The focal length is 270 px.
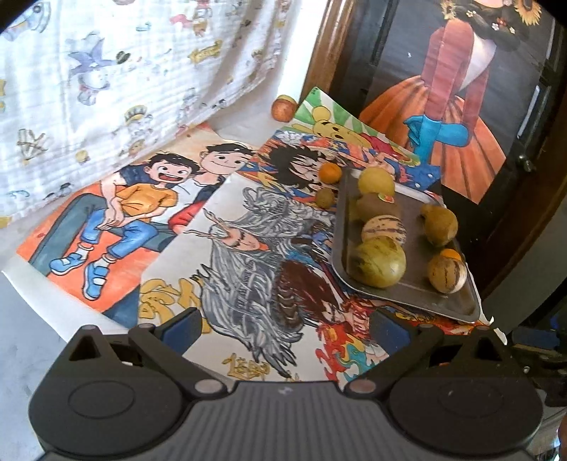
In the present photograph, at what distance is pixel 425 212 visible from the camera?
1.307ft

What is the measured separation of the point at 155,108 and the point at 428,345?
34.5 centimetres

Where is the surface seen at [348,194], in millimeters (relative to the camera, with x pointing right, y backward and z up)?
(99, -397, 81)

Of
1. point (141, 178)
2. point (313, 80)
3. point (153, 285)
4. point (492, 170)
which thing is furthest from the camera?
point (492, 170)

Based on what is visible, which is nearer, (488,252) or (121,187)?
(121,187)

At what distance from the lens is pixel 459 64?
583 millimetres

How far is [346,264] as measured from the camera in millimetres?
269

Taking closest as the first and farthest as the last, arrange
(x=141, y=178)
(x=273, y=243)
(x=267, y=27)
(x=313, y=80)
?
(x=273, y=243) < (x=141, y=178) < (x=267, y=27) < (x=313, y=80)

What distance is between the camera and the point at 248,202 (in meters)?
0.312

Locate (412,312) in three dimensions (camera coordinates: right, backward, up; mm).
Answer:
(135, -248, -70)

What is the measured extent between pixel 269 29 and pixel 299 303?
0.504m

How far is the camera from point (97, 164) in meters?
0.220

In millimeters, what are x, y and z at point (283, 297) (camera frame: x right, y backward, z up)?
(-1, -216, -43)

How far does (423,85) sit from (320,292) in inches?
34.37

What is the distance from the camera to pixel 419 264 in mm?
311

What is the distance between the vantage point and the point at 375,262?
226 millimetres

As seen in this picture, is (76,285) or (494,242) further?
(494,242)

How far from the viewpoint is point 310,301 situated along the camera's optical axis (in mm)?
219

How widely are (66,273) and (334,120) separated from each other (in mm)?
703

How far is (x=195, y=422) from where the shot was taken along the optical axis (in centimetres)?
4.6

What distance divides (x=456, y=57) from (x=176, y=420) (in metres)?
1.057

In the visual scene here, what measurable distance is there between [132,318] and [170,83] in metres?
0.275

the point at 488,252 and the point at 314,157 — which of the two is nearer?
the point at 314,157
